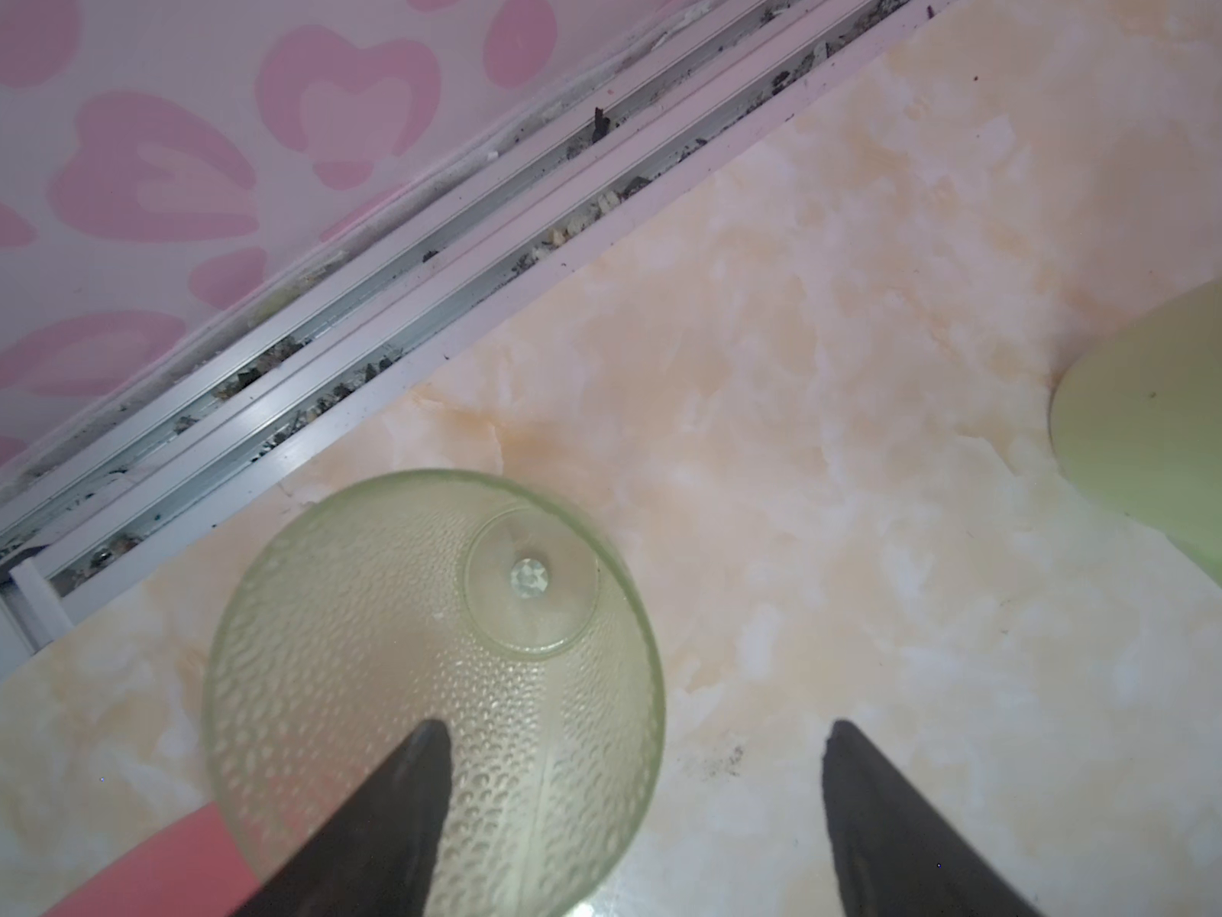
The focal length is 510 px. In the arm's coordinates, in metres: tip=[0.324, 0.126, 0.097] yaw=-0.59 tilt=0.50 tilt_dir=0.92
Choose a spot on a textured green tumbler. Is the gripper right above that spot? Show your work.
Textured green tumbler: pixel (1218, 418)
Where the gripper would land: (626, 755)
Offset right in the image ≈ 0.150 m
Offset up in the image ≈ 0.060 m
Image right, in the arm's axes = (cos(yaw), sin(yaw)) = (cos(-0.59), sin(-0.59)) = (0.831, -0.556)
Image up, in the arm's axes = (-sin(yaw), cos(yaw)) = (0.556, 0.831)
Move = offset right × image right + offset up × image up = 0.150 × (0.831, -0.556) + 0.060 × (0.556, 0.831) = (0.158, -0.034) m
Target = tip + move = (0.324, 0.126) + (0.158, -0.034) = (0.482, 0.092) m
Length of the move = √(0.158² + (-0.034)²) = 0.162 m
Lined up (within 0.02 m)? 0.162 ≥ 0.02, so no
